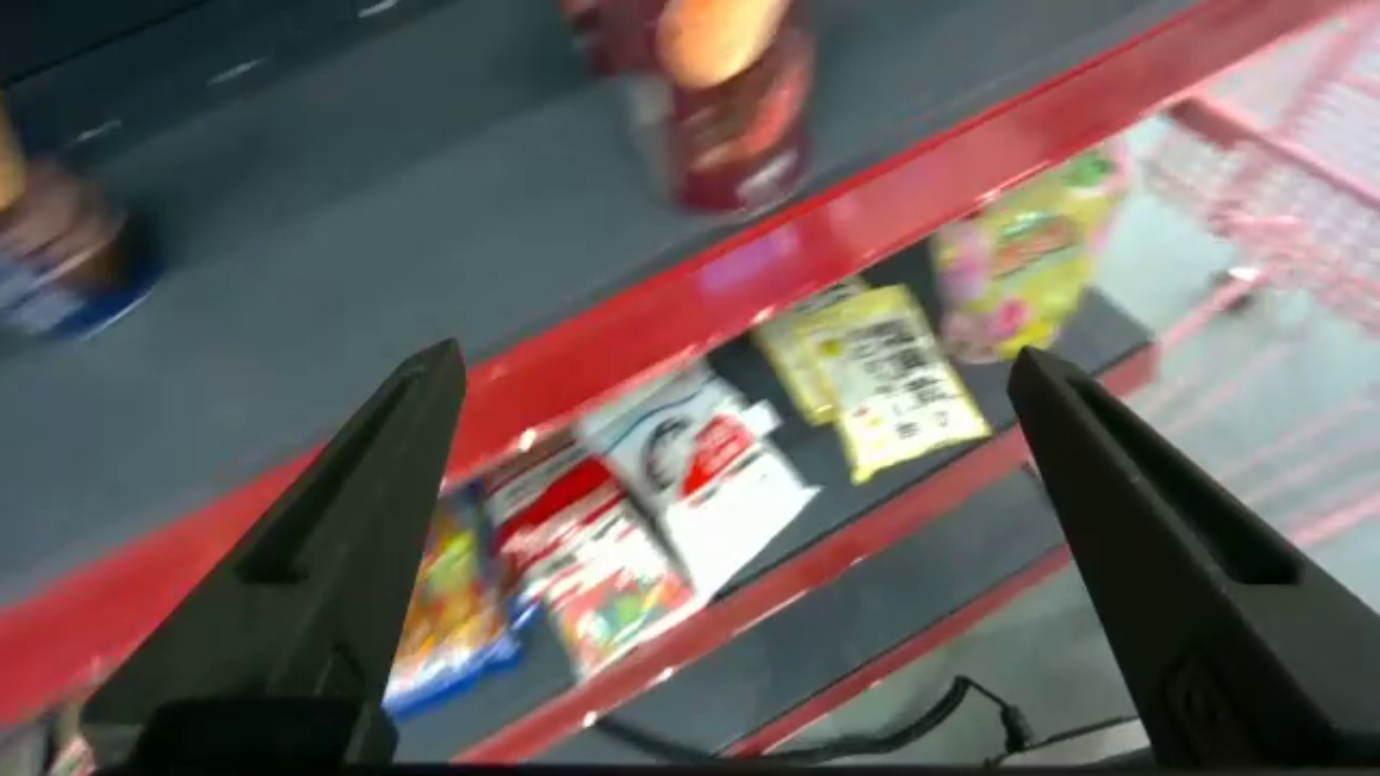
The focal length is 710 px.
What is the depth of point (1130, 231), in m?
1.329
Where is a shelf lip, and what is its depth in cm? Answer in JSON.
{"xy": [70, 632], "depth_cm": 27.4}
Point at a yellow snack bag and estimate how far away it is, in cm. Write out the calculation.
Position in the image: (902, 399)
Edge pixels: (833, 398), (944, 356)
Size in pixels = sqrt((944 - 833)**2 + (398 - 356)**2) = 119 px
Real size ~ 12.2 cm
Depth = focal length * real size / size in pixels = 710 * 12.2 / 119 = 72.8 cm
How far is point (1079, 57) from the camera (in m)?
0.319
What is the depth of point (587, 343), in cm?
28.7
